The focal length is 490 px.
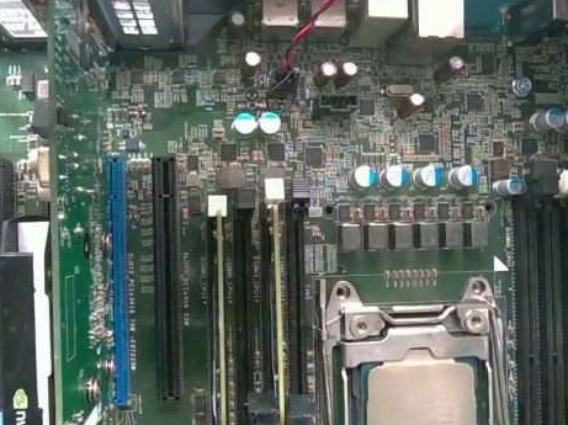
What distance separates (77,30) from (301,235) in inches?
4.06

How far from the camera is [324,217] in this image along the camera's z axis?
0.635 ft

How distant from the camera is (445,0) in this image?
0.173 meters

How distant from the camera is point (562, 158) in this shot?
21.0 centimetres

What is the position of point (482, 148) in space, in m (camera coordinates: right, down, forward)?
(0.080, -0.026, 0.205)

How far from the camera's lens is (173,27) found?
0.170 metres

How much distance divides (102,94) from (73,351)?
3.42 inches

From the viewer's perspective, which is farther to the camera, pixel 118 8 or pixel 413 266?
pixel 413 266

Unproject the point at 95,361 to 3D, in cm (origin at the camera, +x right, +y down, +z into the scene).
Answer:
(-5.7, 4.5, 14.1)

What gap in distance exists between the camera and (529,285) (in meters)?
0.205

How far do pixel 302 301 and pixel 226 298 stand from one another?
0.096 ft

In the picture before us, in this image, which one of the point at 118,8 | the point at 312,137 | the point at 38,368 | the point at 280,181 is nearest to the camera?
the point at 38,368

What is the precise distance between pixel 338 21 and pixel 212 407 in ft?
0.493

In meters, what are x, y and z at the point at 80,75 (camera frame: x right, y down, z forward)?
(-0.056, -0.038, 0.133)

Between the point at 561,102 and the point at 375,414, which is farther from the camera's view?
the point at 561,102

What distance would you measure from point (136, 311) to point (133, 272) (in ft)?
0.048

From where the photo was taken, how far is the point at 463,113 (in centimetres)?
20.4

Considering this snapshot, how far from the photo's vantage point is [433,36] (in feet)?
0.569

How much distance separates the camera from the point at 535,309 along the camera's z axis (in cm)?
20.4

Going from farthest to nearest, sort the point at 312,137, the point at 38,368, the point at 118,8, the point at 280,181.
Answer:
the point at 312,137 > the point at 280,181 > the point at 118,8 > the point at 38,368

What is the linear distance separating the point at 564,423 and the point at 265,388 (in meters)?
0.125

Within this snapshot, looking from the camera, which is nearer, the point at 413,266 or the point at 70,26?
the point at 70,26

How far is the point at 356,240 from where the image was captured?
0.190m
